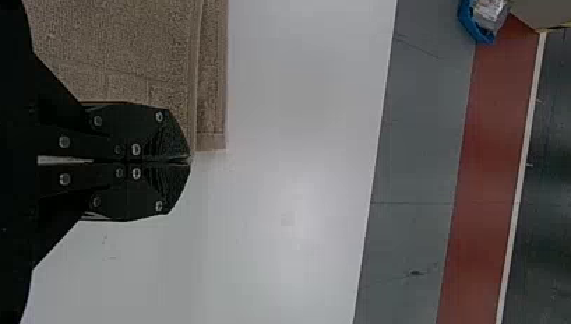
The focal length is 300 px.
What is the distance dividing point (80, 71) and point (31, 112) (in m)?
0.154

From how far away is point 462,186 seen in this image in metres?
1.914

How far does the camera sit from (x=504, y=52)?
6.664 feet

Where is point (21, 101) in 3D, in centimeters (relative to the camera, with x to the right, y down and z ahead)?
(-8.6, -2.0, 9.9)

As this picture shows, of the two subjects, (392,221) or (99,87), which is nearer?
(99,87)

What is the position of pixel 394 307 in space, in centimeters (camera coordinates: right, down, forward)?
(60.7, 81.4, 167.6)

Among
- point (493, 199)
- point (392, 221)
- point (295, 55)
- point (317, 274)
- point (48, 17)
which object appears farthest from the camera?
point (493, 199)

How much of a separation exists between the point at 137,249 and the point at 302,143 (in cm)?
17.3

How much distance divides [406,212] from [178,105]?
1.631m

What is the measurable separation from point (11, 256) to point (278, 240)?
0.227 m

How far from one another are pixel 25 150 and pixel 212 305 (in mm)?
223

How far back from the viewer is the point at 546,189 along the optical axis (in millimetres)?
2629

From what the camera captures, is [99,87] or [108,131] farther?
[99,87]

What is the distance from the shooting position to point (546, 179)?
2607 mm

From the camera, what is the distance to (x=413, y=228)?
66.63 inches

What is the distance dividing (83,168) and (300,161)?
21.1 cm

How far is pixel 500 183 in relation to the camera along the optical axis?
85.74 inches

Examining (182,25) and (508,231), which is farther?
(508,231)

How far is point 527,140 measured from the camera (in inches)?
92.09

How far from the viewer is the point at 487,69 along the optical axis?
1938mm

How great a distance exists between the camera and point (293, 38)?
0.291 m

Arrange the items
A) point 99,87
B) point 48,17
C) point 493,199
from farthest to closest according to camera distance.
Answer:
point 493,199 > point 99,87 > point 48,17

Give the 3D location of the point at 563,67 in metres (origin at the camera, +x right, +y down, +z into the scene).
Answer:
(2.408, -0.817, 2.560)
